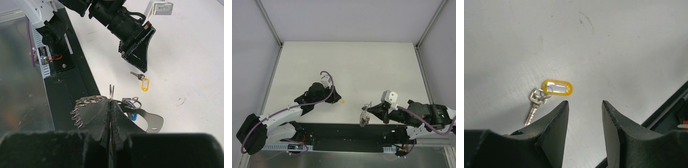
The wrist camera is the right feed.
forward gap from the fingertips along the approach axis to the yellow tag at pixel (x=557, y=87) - 7 centimeters.
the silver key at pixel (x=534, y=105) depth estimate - 22 centimeters.
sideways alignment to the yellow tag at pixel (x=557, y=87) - Left: 5 centimeters.
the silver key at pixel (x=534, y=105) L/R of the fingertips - Left.
